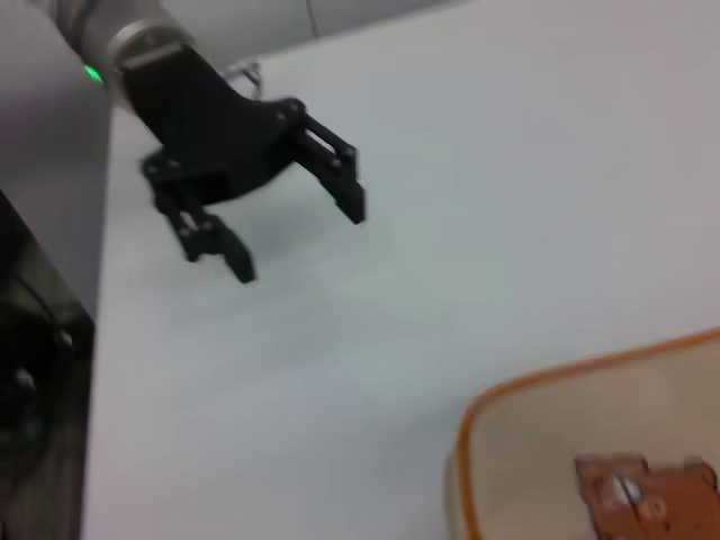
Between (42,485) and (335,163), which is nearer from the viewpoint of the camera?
(335,163)

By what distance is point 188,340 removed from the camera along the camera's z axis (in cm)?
46.1

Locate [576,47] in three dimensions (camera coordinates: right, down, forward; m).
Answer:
(0.190, -0.204, 0.626)

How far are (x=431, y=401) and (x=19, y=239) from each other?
1667 millimetres

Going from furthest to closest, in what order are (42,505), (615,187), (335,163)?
(42,505), (615,187), (335,163)

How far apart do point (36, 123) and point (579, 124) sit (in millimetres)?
558

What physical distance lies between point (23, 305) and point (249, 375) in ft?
4.058

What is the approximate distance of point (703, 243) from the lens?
44.2cm

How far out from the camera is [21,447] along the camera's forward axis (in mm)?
1286

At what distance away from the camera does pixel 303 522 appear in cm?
35.5

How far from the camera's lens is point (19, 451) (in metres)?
1.286

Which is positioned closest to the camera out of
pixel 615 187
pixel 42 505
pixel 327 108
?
pixel 615 187

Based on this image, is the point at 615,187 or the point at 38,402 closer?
the point at 615,187

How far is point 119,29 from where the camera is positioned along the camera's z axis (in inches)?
15.50

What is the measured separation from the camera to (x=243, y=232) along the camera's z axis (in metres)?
0.529

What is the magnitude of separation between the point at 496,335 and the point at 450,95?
10.77 inches

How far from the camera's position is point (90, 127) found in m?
0.752

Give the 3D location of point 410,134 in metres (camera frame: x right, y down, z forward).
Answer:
(0.036, -0.117, 0.579)

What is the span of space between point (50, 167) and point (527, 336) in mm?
599

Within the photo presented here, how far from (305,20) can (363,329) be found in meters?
0.426

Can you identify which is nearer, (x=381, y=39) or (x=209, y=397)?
(x=209, y=397)

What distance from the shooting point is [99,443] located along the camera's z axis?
41.4 cm

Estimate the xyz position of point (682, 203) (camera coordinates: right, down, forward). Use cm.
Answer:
(21.5, -4.7, 47.0)
